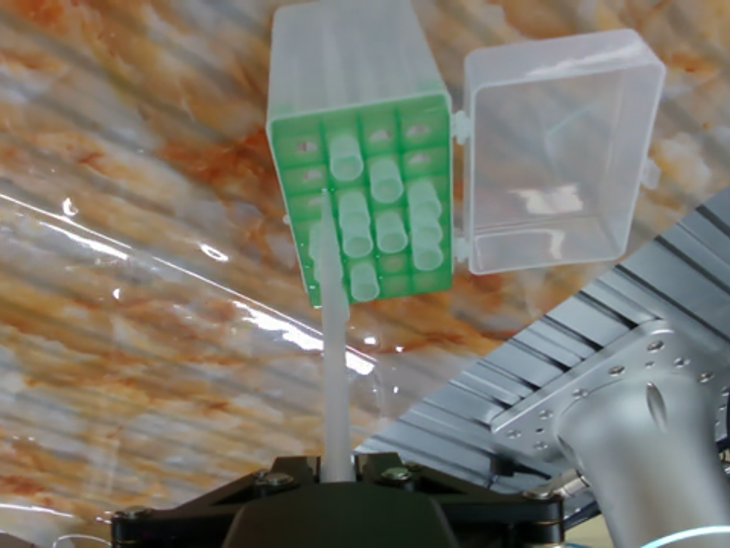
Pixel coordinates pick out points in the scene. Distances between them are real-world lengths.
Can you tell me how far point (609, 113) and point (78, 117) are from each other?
329 mm

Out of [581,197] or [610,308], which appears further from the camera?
[610,308]

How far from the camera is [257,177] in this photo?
0.50 m

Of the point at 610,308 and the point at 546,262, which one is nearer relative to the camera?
the point at 546,262

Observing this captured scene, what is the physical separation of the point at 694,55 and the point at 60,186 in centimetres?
44.5

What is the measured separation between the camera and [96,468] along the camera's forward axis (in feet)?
2.51

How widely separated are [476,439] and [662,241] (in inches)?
12.86

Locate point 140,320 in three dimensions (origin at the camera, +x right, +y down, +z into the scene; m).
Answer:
(-0.197, 0.041, 0.598)

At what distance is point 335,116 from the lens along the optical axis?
31.9cm

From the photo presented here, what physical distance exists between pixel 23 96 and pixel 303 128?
0.23 metres

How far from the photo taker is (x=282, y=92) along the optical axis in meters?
0.34

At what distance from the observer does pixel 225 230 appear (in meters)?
0.53

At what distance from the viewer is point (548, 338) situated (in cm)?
67.7

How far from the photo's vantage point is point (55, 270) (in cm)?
54.6

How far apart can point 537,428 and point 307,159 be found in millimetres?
546

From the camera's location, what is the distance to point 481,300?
2.042 ft

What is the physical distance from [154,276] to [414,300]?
0.23 metres

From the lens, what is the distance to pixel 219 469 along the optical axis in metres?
0.79

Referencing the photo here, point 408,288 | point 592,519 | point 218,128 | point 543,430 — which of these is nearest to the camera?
point 408,288

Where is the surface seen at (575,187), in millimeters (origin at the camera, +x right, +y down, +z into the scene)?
(121, -49, 401)

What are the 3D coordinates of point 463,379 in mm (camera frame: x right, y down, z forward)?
(101, 109, 713)

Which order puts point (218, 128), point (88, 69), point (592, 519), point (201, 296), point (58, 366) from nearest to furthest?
point (88, 69) → point (218, 128) → point (201, 296) → point (58, 366) → point (592, 519)
